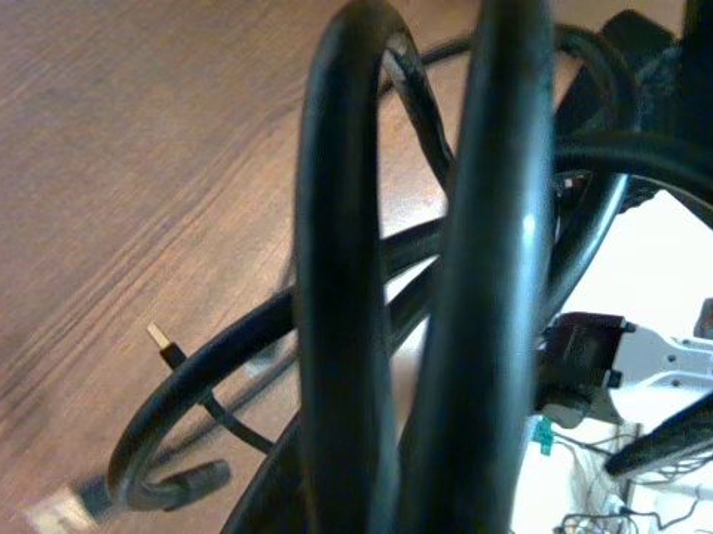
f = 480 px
Q: How far are the spot at (435,24) and the spot at (233,470) from each other? I need it in mm.
A: 578 mm
Q: Guess how far the spot at (233,470) is from the lens. I need it in mm.
A: 407 mm
Q: Looking at this photo, would you say the spot at (565,333) is nearer to the camera than the spot at (435,24)?
A: yes
Q: how far apart the spot at (565,333) and the spot at (684,496)
I need it in mm.
A: 1512 mm
Q: What's the distance from my viewpoint to the spot at (535,484)? I need it in mm.
A: 1483 mm
Q: For this photo, is the spot at (684,496) or the spot at (18,300) closer to the camera?
A: the spot at (18,300)
Q: Find the distance between the spot at (303,66) and the camera. I need it in mm.
A: 539 mm
